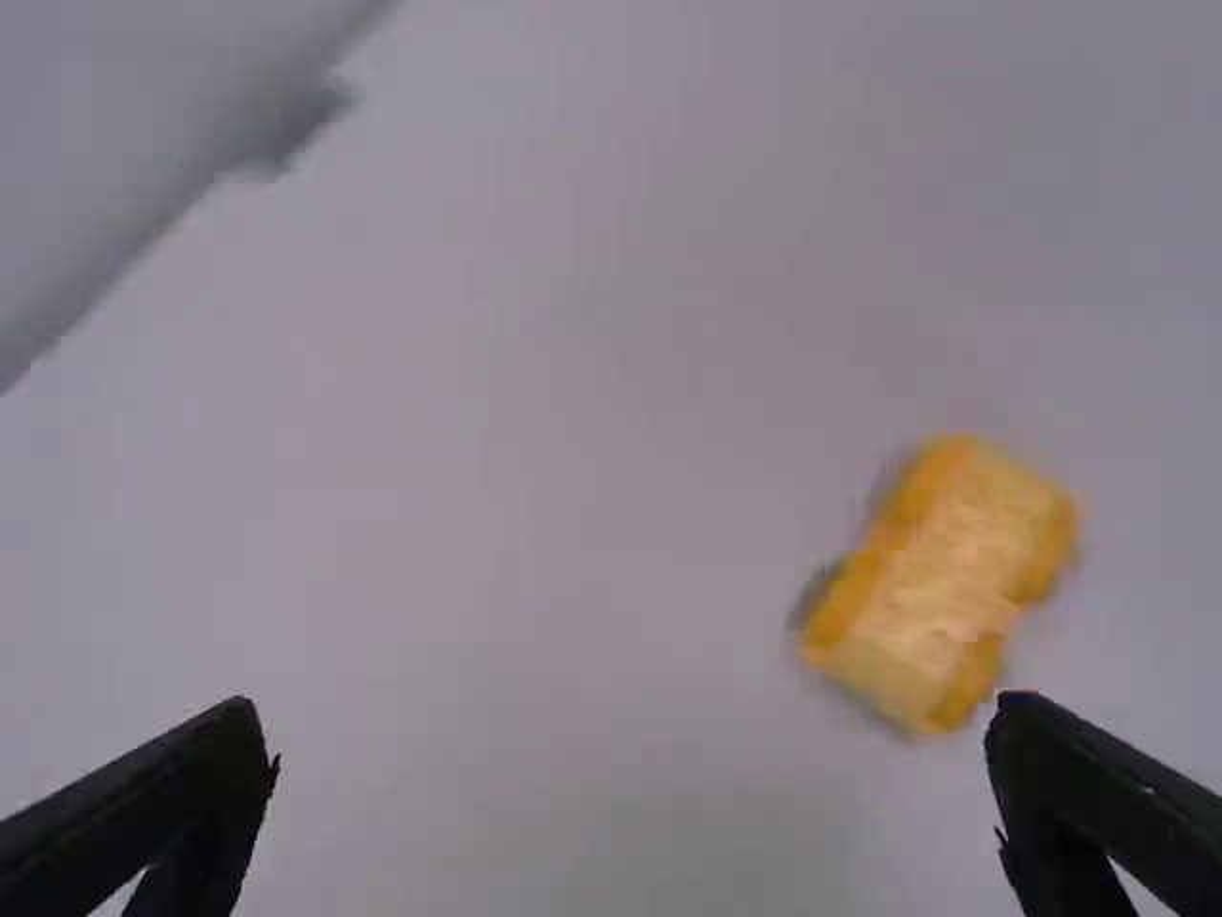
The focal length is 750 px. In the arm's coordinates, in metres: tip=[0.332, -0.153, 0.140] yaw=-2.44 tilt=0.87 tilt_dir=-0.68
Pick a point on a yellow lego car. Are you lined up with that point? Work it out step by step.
Yellow lego car: at (974, 533)
Going straight down, the gripper lands at: (742, 757)
Error right in the picture ≈ 0.079 m
Error up in the picture ≈ 0.064 m
Picture right, in the arm's axes = (cos(yaw), sin(yaw)) = (cos(-2.44), sin(-2.44)) = (-0.764, -0.645)
Picture up, in the arm's axes = (-sin(yaw), cos(yaw)) = (0.645, -0.764)
Move = error right × picture right + error up × picture up = 0.079 × (-0.764, -0.645) + 0.064 × (0.645, -0.764) = (-0.019, -0.100) m
Target = tip + move = (0.332, -0.153) + (-0.019, -0.100) = (0.313, -0.253) m
Distance to move = √((-0.019)² + (-0.100)²) = 0.102 m
Lined up (within 0.02 m)? 0.102 ≥ 0.02, so no
